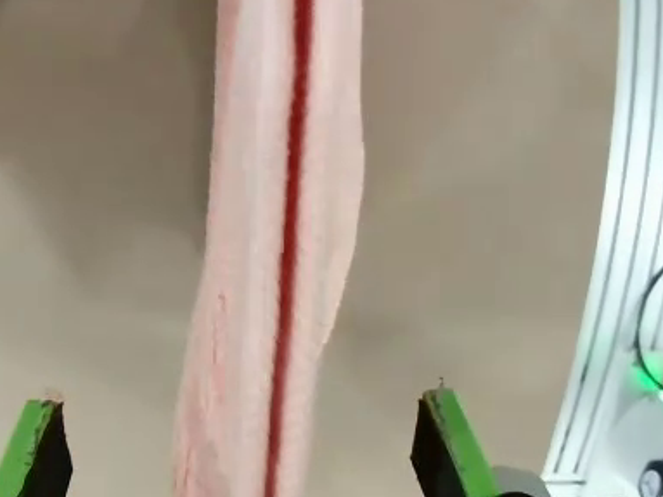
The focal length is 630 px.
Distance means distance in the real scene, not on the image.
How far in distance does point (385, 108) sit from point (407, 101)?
20 mm

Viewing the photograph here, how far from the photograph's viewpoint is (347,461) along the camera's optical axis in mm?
584

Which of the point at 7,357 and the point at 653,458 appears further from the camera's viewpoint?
the point at 653,458

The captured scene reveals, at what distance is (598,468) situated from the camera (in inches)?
29.27

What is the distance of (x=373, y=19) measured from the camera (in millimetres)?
489

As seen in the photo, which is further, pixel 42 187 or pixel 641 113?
pixel 641 113

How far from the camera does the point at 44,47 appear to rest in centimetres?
48.8

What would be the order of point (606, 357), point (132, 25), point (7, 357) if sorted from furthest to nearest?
point (606, 357) > point (7, 357) > point (132, 25)

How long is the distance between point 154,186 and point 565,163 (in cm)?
35.4

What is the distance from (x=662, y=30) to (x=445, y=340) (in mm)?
430

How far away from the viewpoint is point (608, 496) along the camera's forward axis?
735 millimetres

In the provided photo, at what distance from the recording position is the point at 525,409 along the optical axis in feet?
1.882

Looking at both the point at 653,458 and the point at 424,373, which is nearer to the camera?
the point at 424,373

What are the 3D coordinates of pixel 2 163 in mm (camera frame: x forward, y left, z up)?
(512, 296, 77)

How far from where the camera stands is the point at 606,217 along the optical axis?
670 millimetres

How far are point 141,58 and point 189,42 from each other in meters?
0.044

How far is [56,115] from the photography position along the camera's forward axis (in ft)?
1.650

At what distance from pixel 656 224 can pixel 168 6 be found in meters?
0.576

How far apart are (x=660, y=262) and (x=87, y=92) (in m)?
0.647

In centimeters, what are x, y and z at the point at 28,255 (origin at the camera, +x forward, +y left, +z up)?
(53.2, 27.7, -0.7)

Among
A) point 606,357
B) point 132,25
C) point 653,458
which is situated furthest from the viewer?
point 606,357

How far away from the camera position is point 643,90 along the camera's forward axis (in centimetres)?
63.5

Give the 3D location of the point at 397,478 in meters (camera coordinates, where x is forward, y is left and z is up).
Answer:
(0.589, -0.069, -0.225)
